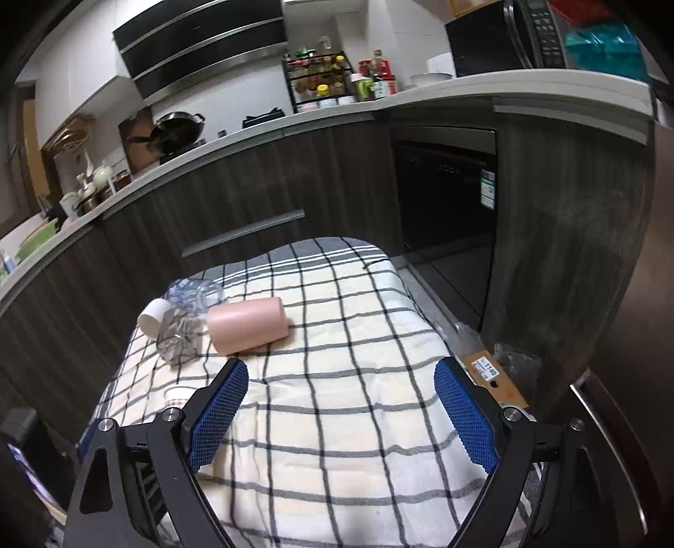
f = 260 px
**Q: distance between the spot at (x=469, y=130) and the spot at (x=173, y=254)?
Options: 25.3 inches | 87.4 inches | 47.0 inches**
47.0 inches

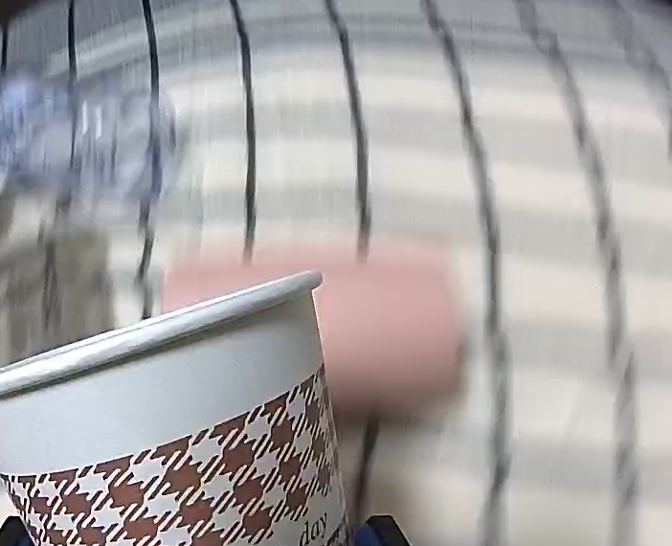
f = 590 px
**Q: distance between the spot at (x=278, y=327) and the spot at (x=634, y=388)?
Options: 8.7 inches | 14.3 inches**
8.7 inches

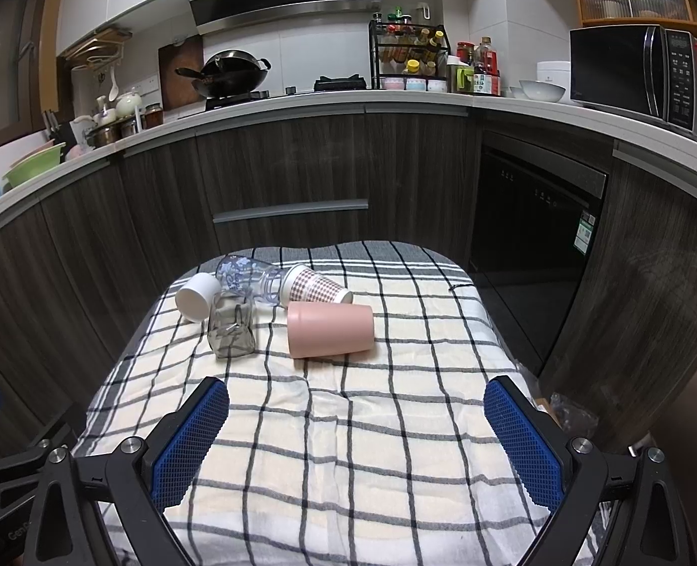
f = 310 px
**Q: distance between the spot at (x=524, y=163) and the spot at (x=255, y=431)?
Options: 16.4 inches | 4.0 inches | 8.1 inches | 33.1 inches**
33.1 inches

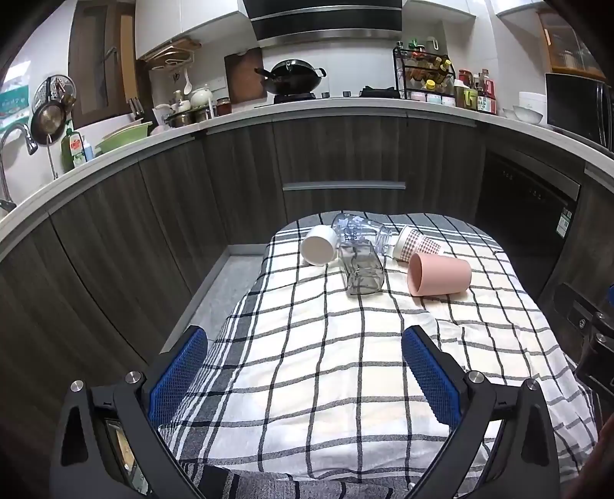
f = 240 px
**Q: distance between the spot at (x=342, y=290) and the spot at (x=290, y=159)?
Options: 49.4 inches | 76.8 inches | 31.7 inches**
31.7 inches

